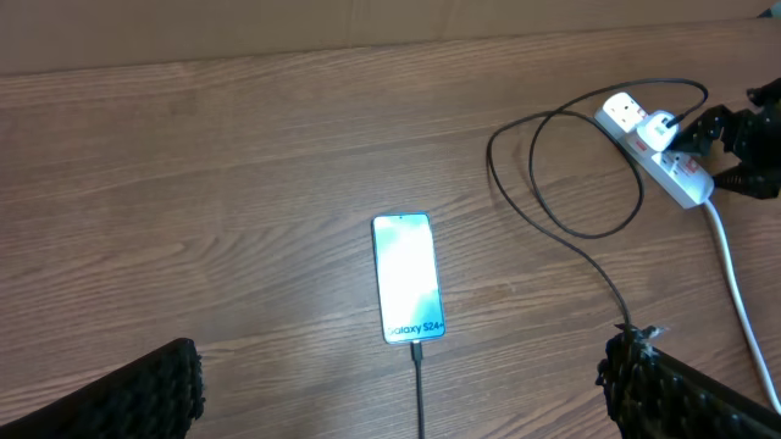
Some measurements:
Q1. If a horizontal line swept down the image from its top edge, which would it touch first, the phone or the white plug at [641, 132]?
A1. The white plug

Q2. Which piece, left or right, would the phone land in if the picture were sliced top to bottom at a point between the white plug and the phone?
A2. Left

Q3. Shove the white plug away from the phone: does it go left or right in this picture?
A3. Right

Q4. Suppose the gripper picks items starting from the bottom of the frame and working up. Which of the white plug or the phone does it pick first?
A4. The phone

